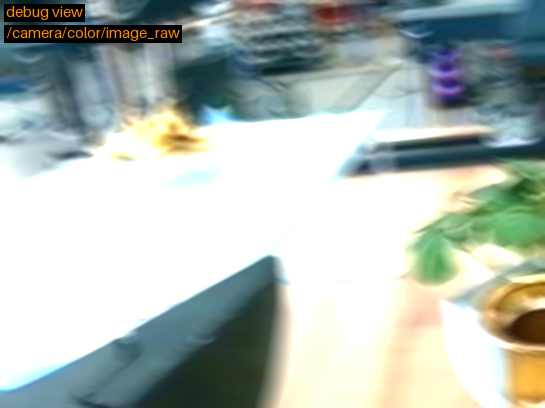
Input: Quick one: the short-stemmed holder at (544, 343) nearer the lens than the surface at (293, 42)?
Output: yes
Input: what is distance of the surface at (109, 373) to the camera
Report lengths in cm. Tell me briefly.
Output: I'd say 7.1cm.
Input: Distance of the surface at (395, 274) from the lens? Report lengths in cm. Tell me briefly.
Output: Depth: 53.5cm.
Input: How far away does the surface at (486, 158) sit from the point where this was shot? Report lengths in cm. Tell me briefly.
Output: 74.9cm or so.
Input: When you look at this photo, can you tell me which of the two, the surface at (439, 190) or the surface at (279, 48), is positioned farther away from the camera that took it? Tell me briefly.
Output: The more distant is the surface at (279, 48).
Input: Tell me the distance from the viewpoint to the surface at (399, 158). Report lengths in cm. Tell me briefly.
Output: It's 78.6cm away.
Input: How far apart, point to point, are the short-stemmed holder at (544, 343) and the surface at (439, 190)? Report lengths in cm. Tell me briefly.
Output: Approximately 56.0cm.
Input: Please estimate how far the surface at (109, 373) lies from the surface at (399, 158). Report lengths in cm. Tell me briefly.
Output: The distance is about 74.0cm.
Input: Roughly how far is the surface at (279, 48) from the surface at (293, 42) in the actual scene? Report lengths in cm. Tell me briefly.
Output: The distance is about 10.1cm.
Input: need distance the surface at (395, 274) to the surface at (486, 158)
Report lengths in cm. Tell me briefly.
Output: Approximately 28.9cm.
